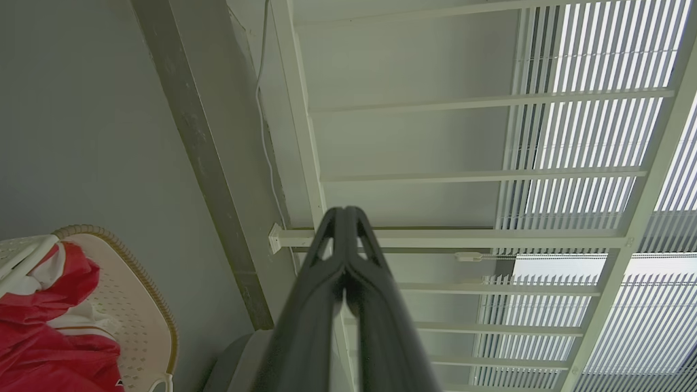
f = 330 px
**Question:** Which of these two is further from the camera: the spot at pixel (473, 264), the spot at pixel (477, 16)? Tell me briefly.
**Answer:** The spot at pixel (473, 264).

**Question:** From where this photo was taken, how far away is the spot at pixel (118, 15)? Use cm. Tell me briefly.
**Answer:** Around 54 centimetres.

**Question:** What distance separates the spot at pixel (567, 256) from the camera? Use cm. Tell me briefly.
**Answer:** Close to 100 centimetres.

